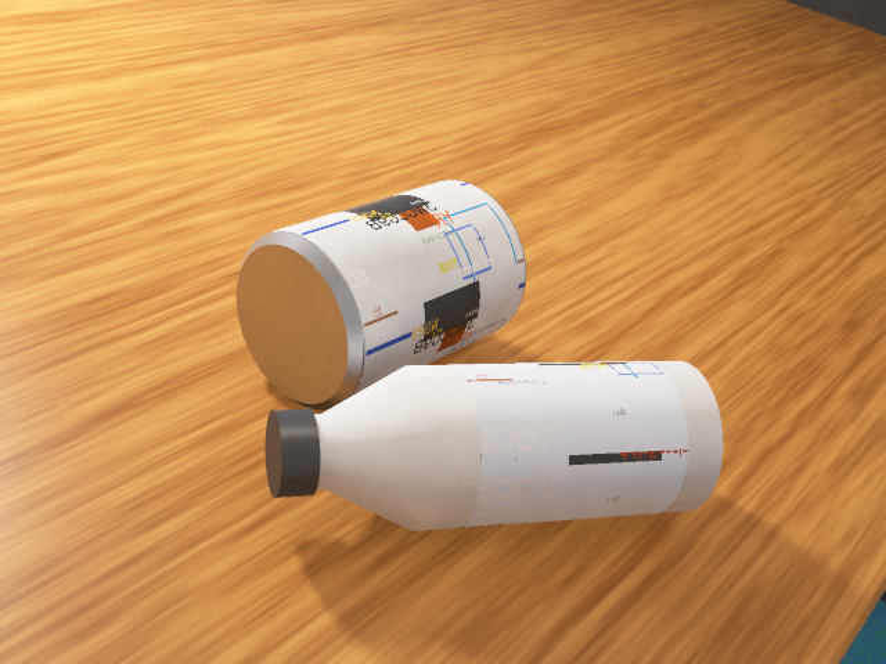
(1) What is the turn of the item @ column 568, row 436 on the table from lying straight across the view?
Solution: 17 deg.
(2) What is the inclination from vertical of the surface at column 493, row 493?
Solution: 6 deg.
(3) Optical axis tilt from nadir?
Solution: 58 deg.
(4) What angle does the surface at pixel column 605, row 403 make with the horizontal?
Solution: 24 deg.
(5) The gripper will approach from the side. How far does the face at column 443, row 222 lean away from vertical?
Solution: 71 deg.
